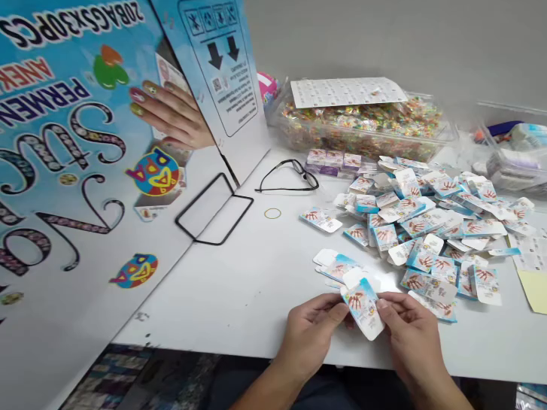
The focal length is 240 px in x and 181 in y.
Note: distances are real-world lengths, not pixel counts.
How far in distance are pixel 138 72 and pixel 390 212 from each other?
39.2 centimetres

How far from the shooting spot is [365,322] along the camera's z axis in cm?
26.8

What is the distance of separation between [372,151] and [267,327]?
54.2 centimetres

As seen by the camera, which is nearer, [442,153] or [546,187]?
[546,187]

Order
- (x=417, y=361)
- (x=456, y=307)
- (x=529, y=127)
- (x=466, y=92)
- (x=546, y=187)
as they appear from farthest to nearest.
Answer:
(x=466, y=92), (x=529, y=127), (x=546, y=187), (x=456, y=307), (x=417, y=361)

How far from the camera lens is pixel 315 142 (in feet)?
1.97

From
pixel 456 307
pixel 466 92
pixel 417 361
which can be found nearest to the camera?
pixel 417 361

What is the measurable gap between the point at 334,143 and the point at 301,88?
0.649 ft

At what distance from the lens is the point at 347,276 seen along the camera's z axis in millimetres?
292

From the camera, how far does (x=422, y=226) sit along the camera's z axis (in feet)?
1.19

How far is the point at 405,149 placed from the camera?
535 millimetres

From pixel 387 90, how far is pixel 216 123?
0.43 m

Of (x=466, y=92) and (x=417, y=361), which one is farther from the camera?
(x=466, y=92)

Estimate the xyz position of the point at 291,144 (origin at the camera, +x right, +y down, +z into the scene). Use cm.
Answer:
(5.0, -20.7, 64.4)

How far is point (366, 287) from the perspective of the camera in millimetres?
295

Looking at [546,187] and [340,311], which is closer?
[340,311]

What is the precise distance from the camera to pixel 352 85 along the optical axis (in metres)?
0.59

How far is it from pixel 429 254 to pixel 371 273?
0.11 m

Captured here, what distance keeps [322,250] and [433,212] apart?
22.4cm

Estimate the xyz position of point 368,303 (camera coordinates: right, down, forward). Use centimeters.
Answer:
(12.2, 17.3, 28.5)

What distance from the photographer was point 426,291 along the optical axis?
31.3 cm

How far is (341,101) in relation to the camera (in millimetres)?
548

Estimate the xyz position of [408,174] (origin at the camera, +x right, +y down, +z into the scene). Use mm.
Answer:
(247, -78, 399)
